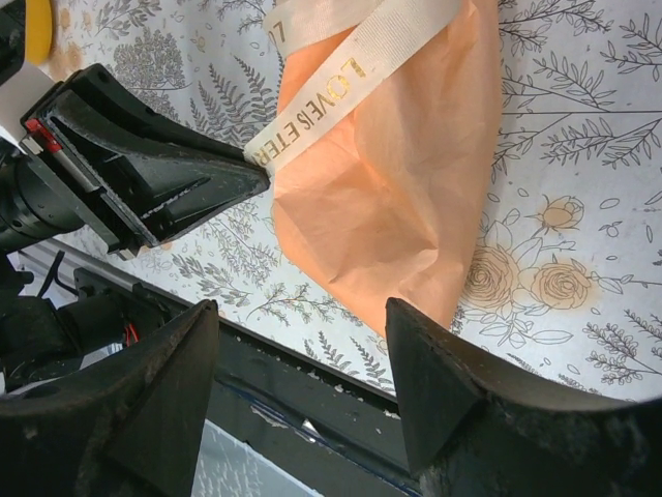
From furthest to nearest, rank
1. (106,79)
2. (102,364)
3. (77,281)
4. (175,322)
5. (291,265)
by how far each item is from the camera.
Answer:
(77,281)
(291,265)
(106,79)
(175,322)
(102,364)

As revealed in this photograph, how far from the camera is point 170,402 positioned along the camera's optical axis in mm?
93

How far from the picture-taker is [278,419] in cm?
40.9

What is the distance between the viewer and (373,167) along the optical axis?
229 mm

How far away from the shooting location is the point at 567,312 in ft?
0.815

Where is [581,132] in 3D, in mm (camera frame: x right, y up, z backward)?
(122, 57, -224)

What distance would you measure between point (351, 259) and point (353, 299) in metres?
0.022

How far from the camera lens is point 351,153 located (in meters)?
0.266

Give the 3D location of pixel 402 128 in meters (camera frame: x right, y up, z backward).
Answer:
(0.031, 0.053, -0.201)

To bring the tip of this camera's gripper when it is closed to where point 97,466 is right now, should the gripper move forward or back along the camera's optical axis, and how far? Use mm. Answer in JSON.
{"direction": "back", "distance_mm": 87}

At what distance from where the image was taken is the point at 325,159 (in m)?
0.269

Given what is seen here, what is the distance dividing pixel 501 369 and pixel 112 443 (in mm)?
71

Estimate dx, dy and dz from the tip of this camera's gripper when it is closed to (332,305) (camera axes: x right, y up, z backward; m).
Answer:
(0.010, -0.024, -0.193)

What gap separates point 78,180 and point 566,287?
10.56 inches

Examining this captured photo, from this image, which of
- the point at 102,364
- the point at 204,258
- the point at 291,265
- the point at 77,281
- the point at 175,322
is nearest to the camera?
the point at 102,364

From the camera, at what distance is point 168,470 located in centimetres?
9.2

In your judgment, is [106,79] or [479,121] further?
[106,79]

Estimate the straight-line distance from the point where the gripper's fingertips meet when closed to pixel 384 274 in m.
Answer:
0.087

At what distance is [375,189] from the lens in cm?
25.1

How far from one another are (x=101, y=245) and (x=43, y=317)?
11.9 centimetres

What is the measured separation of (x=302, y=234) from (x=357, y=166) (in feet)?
0.169

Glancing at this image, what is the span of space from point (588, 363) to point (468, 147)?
0.142m

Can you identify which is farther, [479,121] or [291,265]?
[291,265]

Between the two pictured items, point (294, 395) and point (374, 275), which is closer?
point (374, 275)

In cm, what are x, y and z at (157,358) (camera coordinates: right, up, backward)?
(-3.6, -2.3, -9.1)

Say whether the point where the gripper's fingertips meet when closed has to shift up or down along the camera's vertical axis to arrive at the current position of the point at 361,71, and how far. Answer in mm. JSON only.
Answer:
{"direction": "up", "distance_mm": 100}

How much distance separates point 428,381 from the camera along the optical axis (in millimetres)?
99
